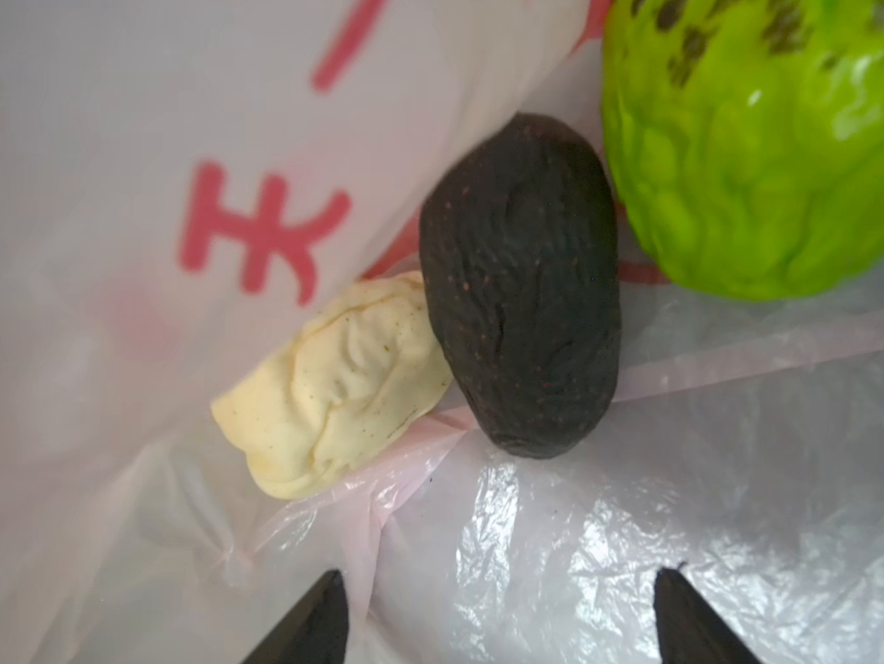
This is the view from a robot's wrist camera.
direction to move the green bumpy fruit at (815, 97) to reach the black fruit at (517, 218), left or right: left
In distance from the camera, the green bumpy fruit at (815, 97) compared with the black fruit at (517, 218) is closer.
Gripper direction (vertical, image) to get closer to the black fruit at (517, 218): up.
